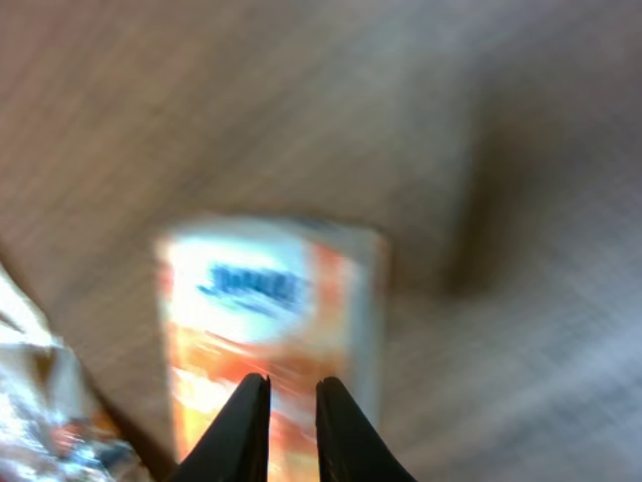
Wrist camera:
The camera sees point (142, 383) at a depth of 0.161 m.
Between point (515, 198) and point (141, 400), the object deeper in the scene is point (141, 400).
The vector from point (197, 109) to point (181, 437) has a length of 0.121 m.
